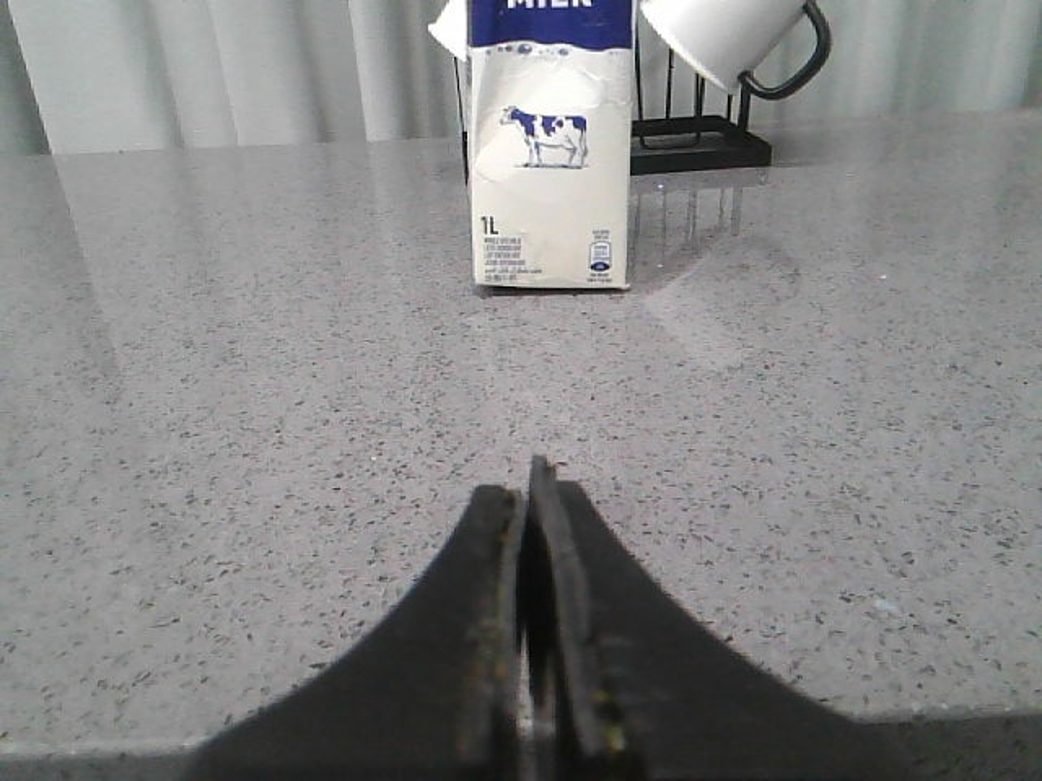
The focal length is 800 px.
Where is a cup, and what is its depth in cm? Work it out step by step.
Position in the image: (722, 36)
Endpoints: (673, 49), (829, 49)
Size in the image = 829 - 673 = 156 px
Physical size ~ 10.0 cm
Depth = focal length * physical size / size in the image = 800 * 10.0 / 156 = 51.3 cm
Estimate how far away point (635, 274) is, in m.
0.410
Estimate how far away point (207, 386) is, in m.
0.322
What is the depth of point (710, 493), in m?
0.243
